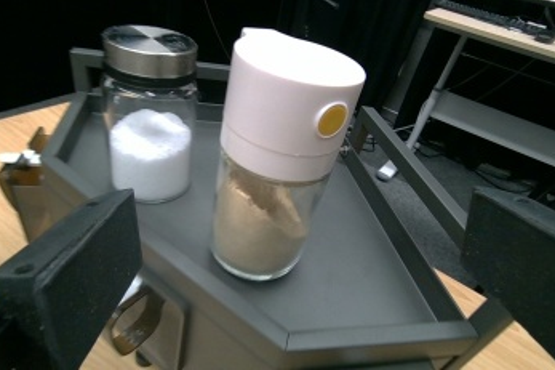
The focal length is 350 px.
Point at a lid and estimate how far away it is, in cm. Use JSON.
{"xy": [152, 53], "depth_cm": 17.3}
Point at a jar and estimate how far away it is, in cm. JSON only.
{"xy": [149, 90], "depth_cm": 18.4}
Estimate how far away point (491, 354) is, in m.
0.31
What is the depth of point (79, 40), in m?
1.30
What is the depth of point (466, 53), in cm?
194.3
